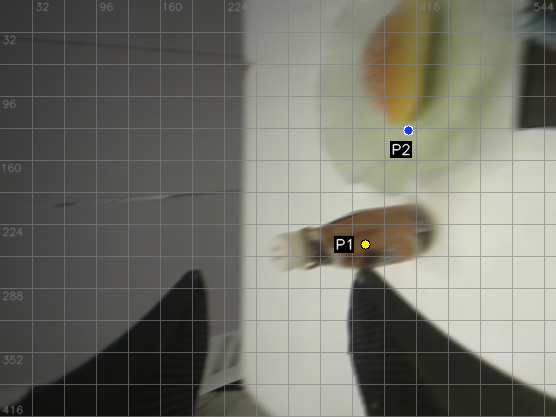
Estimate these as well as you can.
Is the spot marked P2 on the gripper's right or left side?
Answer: right
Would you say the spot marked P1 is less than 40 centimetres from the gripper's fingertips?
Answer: yes
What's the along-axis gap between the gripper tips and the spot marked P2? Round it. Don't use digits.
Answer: thirty-two centimetres
